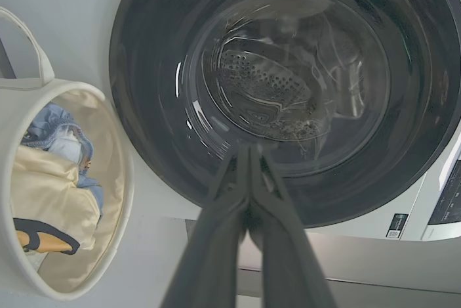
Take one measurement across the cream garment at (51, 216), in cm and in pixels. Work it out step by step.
Physical size: about 12.2 cm
Edges: (45, 252), (62, 157)
Size in pixels = sqrt((62 - 45)^2 + (252 - 157)^2) = 97 px
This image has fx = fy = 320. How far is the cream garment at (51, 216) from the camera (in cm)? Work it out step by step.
Distance = focal length * physical size / size in pixels = 320 * 12.2 / 97 = 40.2 cm
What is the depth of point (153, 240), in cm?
130.6
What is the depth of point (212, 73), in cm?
50.7
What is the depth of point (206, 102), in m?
0.531
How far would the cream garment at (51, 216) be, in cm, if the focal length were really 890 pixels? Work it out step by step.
Distance = focal length * physical size / size in pixels = 890 * 12.2 / 97 = 111.9 cm
